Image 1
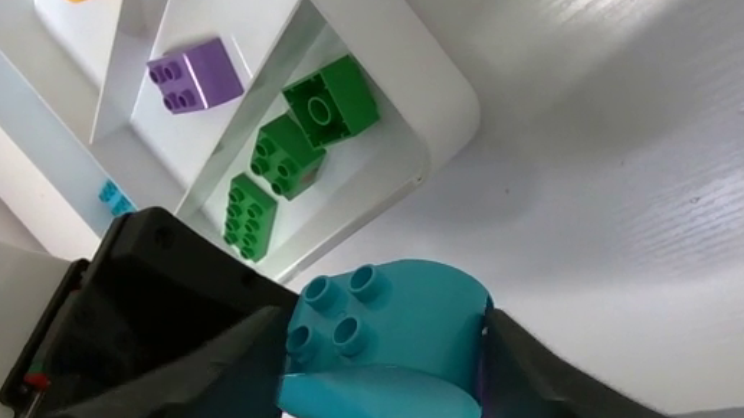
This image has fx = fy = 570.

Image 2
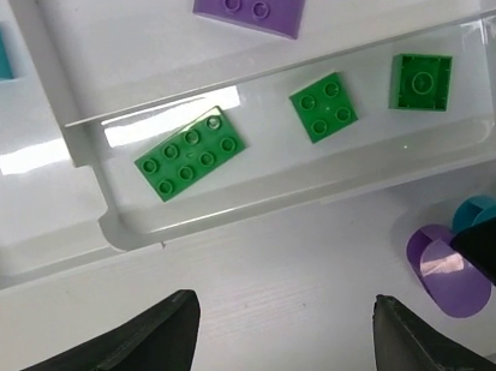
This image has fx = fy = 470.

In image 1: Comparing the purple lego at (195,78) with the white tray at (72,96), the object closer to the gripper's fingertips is the purple lego.
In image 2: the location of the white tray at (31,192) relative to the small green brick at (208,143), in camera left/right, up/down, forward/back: 5 inches to the left, 1 inch down and 0 inches forward
